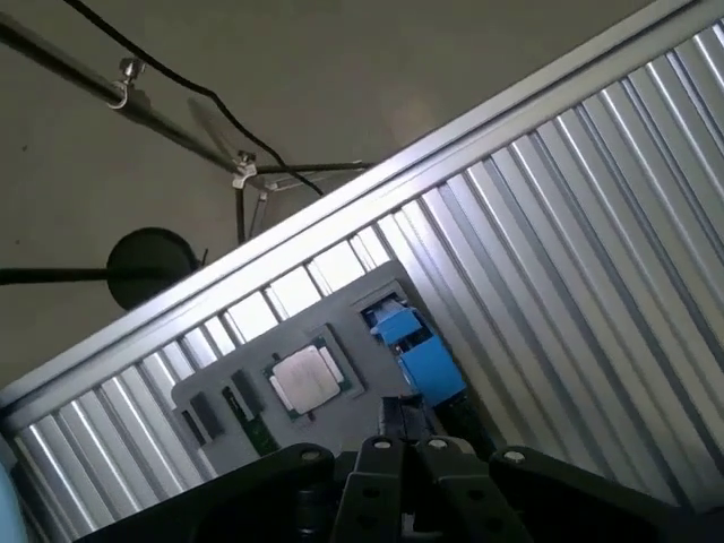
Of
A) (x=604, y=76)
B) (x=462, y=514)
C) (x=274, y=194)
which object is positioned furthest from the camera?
(x=274, y=194)

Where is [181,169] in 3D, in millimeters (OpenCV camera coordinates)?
(-476, -287, 1179)

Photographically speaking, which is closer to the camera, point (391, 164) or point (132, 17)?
point (391, 164)

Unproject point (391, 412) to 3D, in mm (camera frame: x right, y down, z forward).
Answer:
(10, 45, 149)

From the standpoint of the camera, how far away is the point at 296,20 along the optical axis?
118.1cm

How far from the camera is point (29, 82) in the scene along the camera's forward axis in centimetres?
120.5

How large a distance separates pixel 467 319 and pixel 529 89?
18.3 cm

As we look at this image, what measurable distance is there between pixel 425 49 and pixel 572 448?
109.6 centimetres

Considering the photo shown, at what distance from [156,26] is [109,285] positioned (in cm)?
70.9

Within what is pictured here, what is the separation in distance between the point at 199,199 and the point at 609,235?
105.0 centimetres

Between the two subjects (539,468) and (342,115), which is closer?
(539,468)

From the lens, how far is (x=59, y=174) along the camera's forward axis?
47.02 inches

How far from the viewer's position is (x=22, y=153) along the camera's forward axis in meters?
1.20

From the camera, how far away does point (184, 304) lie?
1.134 feet

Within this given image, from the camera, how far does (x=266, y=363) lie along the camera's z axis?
0.33 meters

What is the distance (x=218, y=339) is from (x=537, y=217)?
10.45 inches

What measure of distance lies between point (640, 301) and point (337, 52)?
1.07m

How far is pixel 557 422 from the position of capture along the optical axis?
0.34 metres

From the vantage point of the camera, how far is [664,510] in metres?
0.09

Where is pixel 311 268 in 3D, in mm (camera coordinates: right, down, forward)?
(-38, -7, 346)

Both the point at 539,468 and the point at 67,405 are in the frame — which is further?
the point at 67,405

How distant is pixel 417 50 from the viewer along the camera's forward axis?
3.809ft

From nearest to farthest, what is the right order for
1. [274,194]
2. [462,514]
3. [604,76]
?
[462,514]
[604,76]
[274,194]
